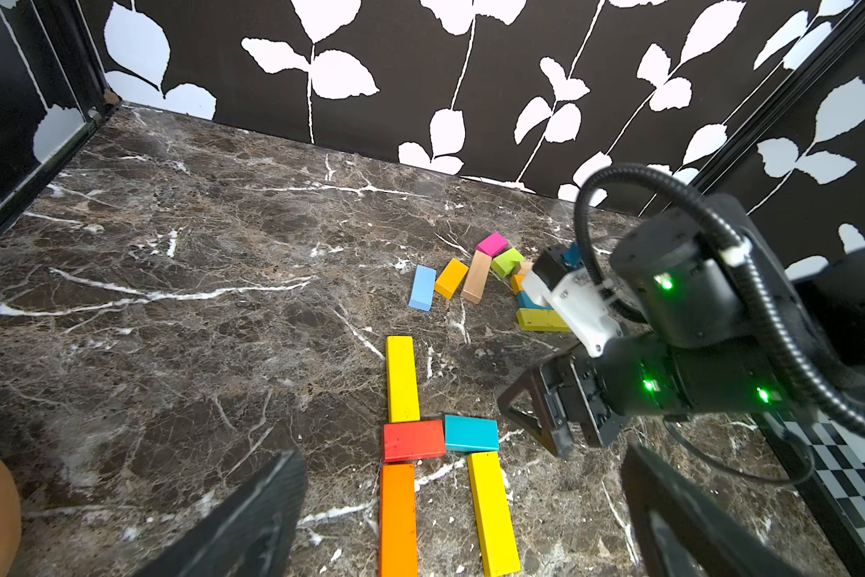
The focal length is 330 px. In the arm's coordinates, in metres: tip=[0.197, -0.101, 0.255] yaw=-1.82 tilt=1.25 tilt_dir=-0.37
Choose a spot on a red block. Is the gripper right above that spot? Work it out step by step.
Red block: pixel (413, 441)
Spot straight below the gripper: (353, 557)
Offset right in the picture ≈ 0.038 m
Offset up in the picture ≈ 0.082 m
Picture right, in the arm's axes = (cos(yaw), sin(yaw)) = (cos(-1.82), sin(-1.82)) = (-0.247, -0.969)
Picture up, in the arm's axes = (-sin(yaw), cos(yaw)) = (0.969, -0.247)
Move = offset right · picture right + offset up · picture up = 0.038 · (-0.247, -0.969) + 0.082 · (0.969, -0.247) = (0.070, -0.057) m
New position = tip + move = (0.197, -0.101) + (0.070, -0.057) = (0.267, -0.158) m
Distance to move = √(0.070² + (-0.057)²) = 0.090 m
Lined up (within 0.02 m)? 0.090 ≥ 0.02, so no
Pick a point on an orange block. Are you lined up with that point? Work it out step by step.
Orange block: pixel (397, 496)
Spot straight below the gripper: (353, 557)
Offset right in the picture ≈ 0.027 m
Offset up in the picture ≈ 0.038 m
Picture right, in the arm's axes = (cos(yaw), sin(yaw)) = (cos(-1.82), sin(-1.82)) = (-0.247, -0.969)
Picture up, in the arm's axes = (-sin(yaw), cos(yaw)) = (0.969, -0.247)
Move = offset right · picture right + offset up · picture up = 0.027 · (-0.247, -0.969) + 0.038 · (0.969, -0.247) = (0.030, -0.036) m
New position = tip + move = (0.197, -0.101) + (0.030, -0.036) = (0.227, -0.137) m
Distance to move = √(0.030² + (-0.036)²) = 0.047 m
Lined up (within 0.02 m)? 0.047 ≥ 0.02, so no
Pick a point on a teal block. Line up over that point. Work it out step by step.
Teal block: pixel (472, 435)
Spot straight below the gripper: (353, 557)
Offset right in the picture ≈ 0.099 m
Offset up in the picture ≈ 0.093 m
Picture right, in the arm's axes = (cos(yaw), sin(yaw)) = (cos(-1.82), sin(-1.82)) = (-0.247, -0.969)
Picture up, in the arm's axes = (-sin(yaw), cos(yaw)) = (0.969, -0.247)
Move = offset right · picture right + offset up · picture up = 0.099 · (-0.247, -0.969) + 0.093 · (0.969, -0.247) = (0.066, -0.119) m
New position = tip + move = (0.197, -0.101) + (0.066, -0.119) = (0.263, -0.220) m
Distance to move = √(0.066² + (-0.119)²) = 0.136 m
Lined up before the move (within 0.02 m)? 0.136 ≥ 0.02, so no
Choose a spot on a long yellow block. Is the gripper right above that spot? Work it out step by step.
Long yellow block: pixel (400, 350)
Spot straight below the gripper: (353, 557)
Offset right in the picture ≈ 0.014 m
Offset up in the picture ≈ 0.171 m
Picture right, in the arm's axes = (cos(yaw), sin(yaw)) = (cos(-1.82), sin(-1.82)) = (-0.247, -0.969)
Picture up, in the arm's axes = (-sin(yaw), cos(yaw)) = (0.969, -0.247)
Move = offset right · picture right + offset up · picture up = 0.014 · (-0.247, -0.969) + 0.171 · (0.969, -0.247) = (0.162, -0.056) m
New position = tip + move = (0.197, -0.101) + (0.162, -0.056) = (0.359, -0.157) m
Distance to move = √(0.162² + (-0.056)²) = 0.171 m
Lined up (within 0.02 m)? 0.171 ≥ 0.02, so no
